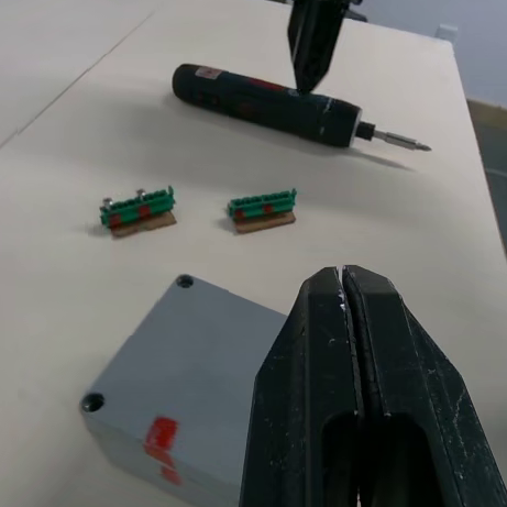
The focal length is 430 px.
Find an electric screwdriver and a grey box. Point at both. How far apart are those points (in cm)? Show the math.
Electric screwdriver: pixel (324, 120), depth ≈ 36.6 cm
Grey box: pixel (165, 411), depth ≈ 15.3 cm
Offset in the image plane ≈ 18.1 cm
Depth offset = 36.6 − 15.3 = 21.3 cm
Distance = √(offset in the image plane² + depth offset²) = √(18.1² + 21.3²) = 28.0 cm
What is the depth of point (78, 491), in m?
0.17
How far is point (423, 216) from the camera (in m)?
0.34
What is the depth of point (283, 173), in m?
0.34
